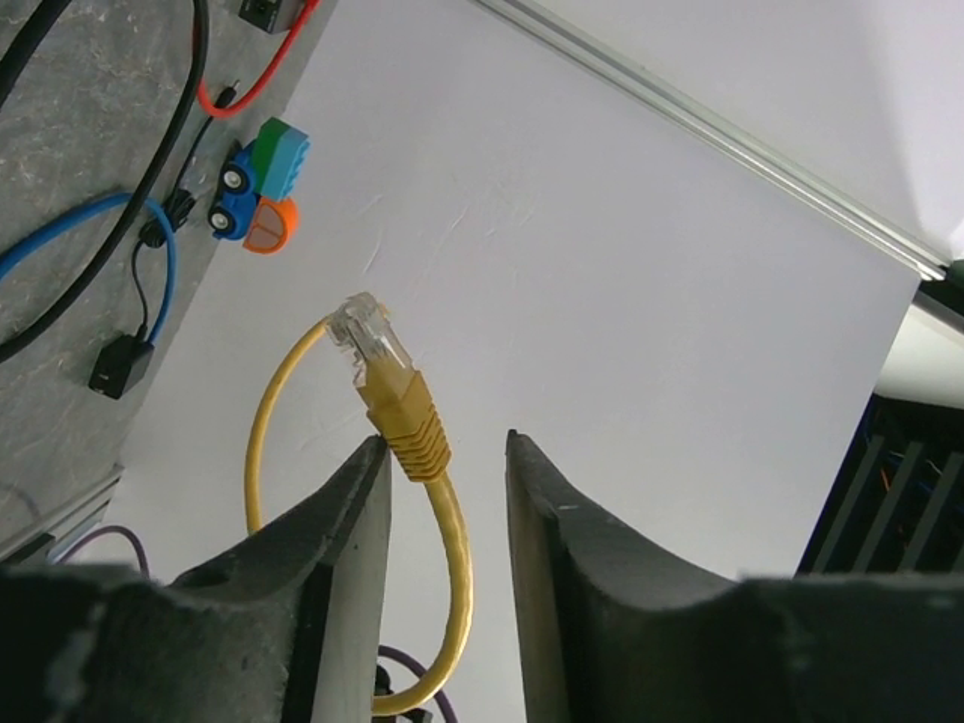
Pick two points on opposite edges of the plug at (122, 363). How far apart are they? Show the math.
Real size ≈ 5.3 cm
Opposite edges: (107, 395), (136, 337)
Size in pixels = √((136 − 107)² + (395 − 337)²) = 65 px
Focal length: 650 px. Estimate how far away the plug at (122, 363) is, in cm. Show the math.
Depth = focal length × real size ÷ size in pixels = 650 × 5.3 ÷ 65 = 53.0 cm
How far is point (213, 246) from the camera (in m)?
0.713
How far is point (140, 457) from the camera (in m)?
0.777
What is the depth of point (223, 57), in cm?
46.5
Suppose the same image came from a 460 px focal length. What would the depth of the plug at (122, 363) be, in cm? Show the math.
Depth = focal length × real size ÷ size in pixels = 460 × 5.3 ÷ 65 = 37.5 cm
